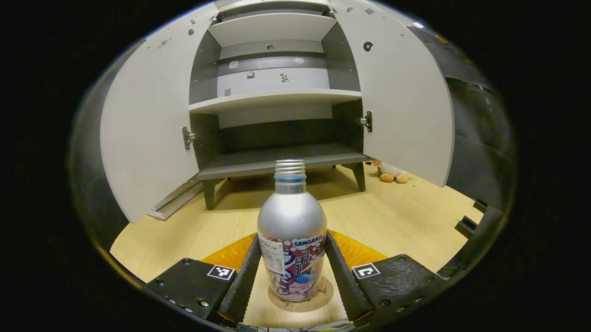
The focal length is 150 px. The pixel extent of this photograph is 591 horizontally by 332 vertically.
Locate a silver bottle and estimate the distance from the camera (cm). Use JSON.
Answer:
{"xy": [292, 231], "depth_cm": 9.1}

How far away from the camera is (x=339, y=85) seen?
0.443 metres

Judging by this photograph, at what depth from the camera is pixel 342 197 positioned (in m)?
0.380

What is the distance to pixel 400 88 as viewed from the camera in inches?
7.24

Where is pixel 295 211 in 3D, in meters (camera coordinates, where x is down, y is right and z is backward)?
(0.034, 0.000, -0.098)

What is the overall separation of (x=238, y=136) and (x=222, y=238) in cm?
41.5

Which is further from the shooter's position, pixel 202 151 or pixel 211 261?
pixel 202 151

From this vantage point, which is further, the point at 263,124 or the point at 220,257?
the point at 263,124

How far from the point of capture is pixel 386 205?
31.4cm

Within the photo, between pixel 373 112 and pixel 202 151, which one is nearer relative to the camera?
pixel 373 112

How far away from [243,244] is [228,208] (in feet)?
0.963

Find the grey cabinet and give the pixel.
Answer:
(277, 99)

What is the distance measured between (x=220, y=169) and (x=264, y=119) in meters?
0.299

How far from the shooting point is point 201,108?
272 millimetres

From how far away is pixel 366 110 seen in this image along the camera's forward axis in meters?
0.308

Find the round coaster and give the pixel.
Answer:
(302, 305)

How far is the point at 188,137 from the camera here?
0.857 feet

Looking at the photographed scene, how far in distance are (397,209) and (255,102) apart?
481mm

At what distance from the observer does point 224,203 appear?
0.393 meters

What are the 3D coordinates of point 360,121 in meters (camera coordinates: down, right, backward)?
(-0.134, 0.161, -0.323)
